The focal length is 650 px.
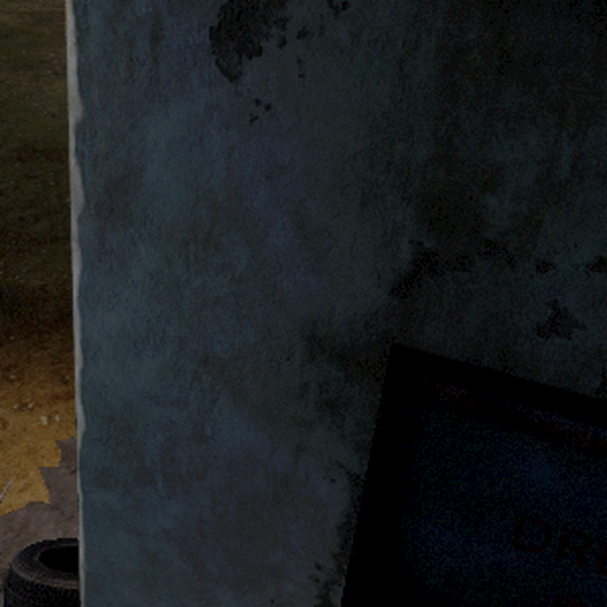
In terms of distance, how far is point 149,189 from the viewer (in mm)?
1761

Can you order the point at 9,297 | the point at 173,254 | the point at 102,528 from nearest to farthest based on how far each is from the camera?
the point at 173,254
the point at 102,528
the point at 9,297

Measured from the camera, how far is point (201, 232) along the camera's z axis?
1.78 meters

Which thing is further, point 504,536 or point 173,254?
point 504,536

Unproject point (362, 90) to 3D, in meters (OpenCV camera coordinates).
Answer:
(0.14, -0.50, 1.45)

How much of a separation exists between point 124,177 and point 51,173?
7.83m

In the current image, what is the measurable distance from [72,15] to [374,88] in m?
0.81

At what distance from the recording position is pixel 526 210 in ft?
4.83

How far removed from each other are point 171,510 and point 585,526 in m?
1.30

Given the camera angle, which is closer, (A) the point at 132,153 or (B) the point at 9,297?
(A) the point at 132,153

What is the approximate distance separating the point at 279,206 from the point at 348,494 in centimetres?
92

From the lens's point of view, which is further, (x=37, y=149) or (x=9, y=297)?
(x=37, y=149)

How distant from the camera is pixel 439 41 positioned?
135cm

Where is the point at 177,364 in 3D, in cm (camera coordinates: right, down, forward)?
(-38, 17, 203)

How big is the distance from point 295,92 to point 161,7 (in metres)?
0.39

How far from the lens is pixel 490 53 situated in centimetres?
133

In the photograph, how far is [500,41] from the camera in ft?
4.29

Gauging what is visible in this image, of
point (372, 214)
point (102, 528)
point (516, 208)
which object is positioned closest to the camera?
point (516, 208)

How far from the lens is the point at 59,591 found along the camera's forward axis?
3382mm

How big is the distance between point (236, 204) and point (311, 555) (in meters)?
1.19

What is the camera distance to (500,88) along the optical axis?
1.36m

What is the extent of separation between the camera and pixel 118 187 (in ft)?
5.87

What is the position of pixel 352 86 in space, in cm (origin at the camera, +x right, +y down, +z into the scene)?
(11, -51, 145)
